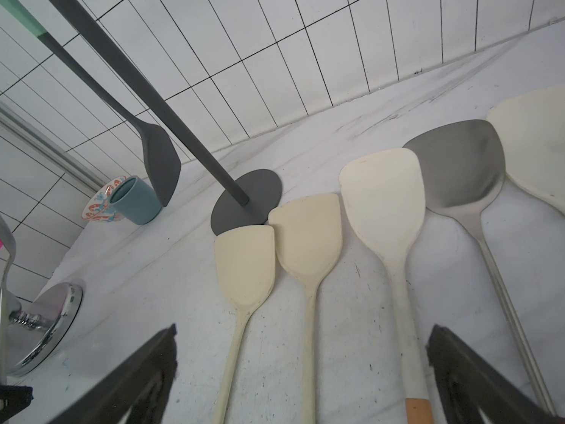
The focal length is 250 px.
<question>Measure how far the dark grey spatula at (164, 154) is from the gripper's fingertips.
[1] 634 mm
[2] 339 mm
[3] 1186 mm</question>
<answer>2</answer>
